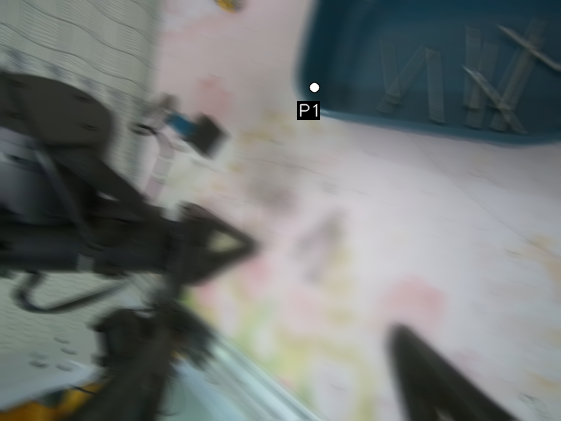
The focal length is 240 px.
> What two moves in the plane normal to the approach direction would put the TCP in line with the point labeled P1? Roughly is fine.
Right: 4 cm, up: 8 cm
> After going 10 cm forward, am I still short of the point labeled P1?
Yes
